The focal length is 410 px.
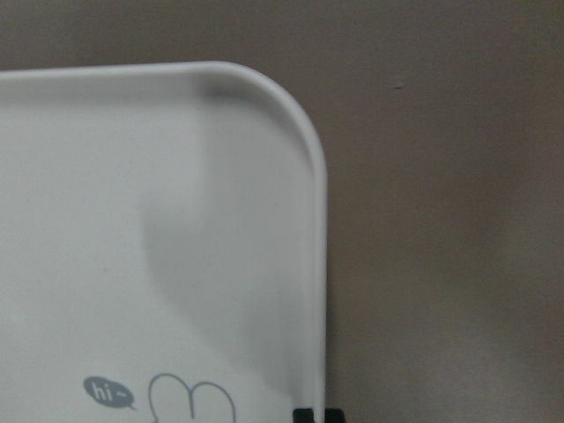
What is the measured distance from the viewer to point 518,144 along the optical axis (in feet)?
0.702

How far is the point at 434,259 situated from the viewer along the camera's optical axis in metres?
0.241

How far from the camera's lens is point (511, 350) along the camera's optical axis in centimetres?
24.0

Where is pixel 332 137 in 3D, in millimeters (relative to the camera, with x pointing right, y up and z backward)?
(29, 43, -239)

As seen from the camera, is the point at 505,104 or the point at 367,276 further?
the point at 367,276

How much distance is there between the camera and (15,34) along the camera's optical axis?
0.286 meters

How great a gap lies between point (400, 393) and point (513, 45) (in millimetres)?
216

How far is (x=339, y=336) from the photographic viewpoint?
26.7 centimetres

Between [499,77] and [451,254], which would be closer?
[499,77]

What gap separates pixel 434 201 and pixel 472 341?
90mm

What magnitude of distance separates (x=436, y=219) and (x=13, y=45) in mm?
311

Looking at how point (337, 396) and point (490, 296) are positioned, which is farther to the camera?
point (337, 396)

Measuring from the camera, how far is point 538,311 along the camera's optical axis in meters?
0.231

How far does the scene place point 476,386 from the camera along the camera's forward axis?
25.1cm

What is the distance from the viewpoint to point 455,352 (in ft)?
0.822

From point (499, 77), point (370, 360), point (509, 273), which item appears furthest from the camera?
point (370, 360)

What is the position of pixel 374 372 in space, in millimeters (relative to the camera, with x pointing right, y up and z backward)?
(60, -107, -268)

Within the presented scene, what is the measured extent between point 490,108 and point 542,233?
0.074 meters

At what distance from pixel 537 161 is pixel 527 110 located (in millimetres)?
27

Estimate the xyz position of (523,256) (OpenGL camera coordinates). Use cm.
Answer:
(13.4, -2.6, -22.6)

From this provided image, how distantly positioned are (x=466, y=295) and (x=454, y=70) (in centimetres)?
12.8

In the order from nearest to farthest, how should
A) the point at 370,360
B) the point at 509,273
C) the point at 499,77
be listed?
1. the point at 499,77
2. the point at 509,273
3. the point at 370,360

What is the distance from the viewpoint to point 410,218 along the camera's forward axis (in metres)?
0.239
